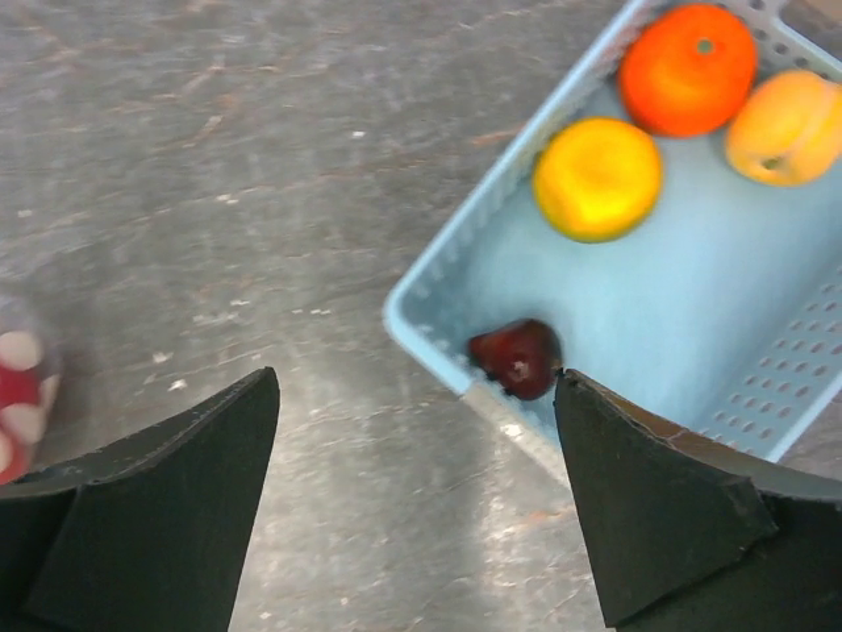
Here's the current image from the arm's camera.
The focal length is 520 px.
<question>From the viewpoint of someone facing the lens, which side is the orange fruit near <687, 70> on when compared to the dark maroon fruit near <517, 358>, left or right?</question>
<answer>Left</answer>
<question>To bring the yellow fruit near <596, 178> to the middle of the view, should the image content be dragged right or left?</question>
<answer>Left</answer>
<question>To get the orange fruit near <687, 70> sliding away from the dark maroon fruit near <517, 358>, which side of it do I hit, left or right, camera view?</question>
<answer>Left</answer>
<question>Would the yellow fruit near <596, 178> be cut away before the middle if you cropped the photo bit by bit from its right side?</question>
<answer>Yes</answer>
